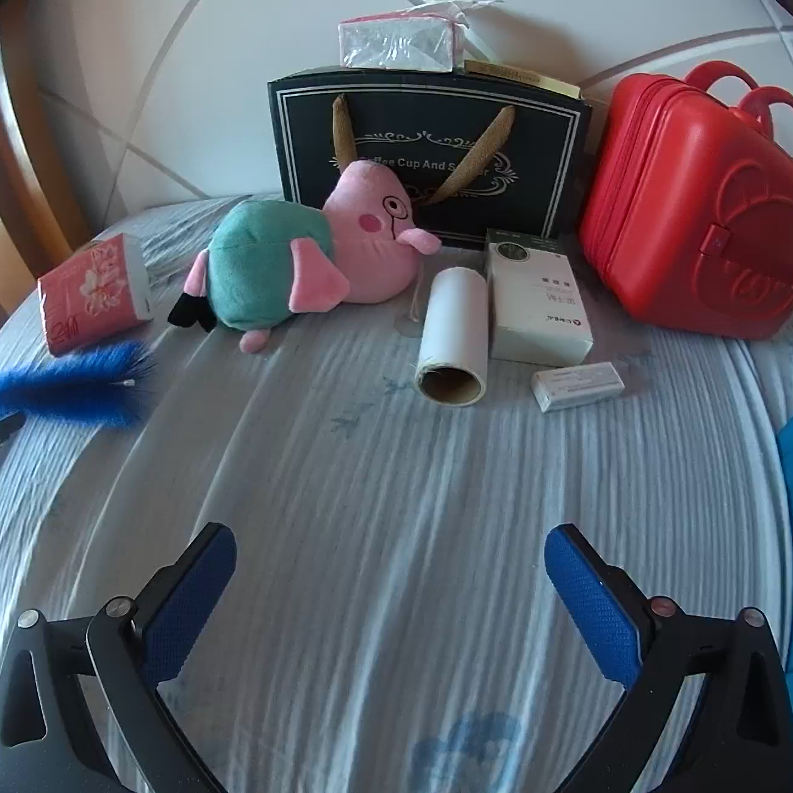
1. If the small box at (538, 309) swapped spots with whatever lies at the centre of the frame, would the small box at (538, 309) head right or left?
left
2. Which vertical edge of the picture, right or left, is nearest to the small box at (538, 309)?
right
